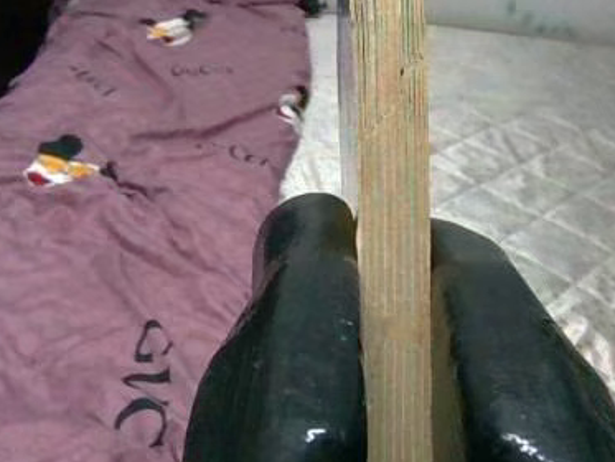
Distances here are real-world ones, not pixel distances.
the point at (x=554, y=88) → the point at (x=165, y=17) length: 70 centimeters.
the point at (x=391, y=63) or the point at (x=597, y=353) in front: The point at (x=391, y=63).
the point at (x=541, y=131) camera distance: 101 centimeters.
